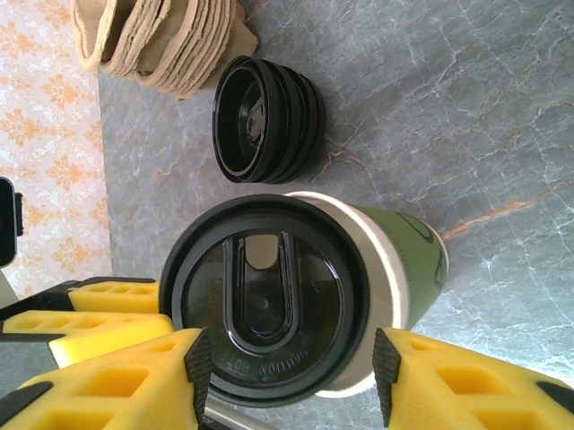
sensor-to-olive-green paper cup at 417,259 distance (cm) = 16.2
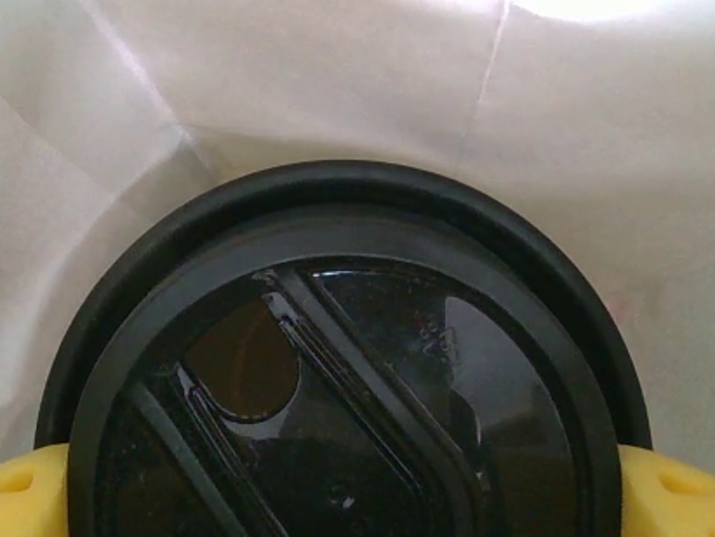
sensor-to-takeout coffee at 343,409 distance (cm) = 8.3
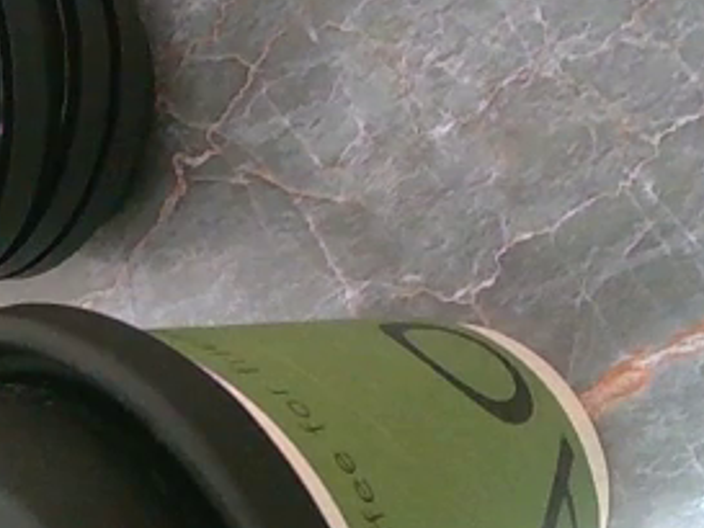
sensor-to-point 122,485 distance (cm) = 9.3
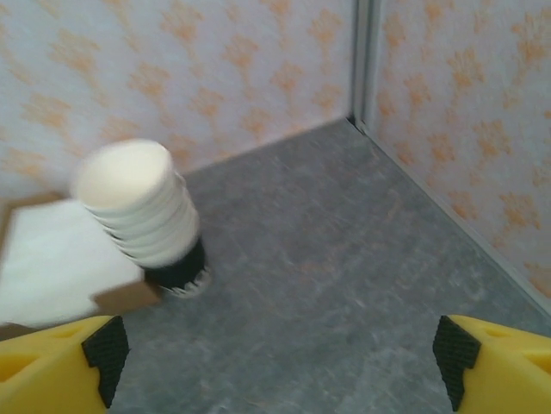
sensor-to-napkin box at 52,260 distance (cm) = 43.9
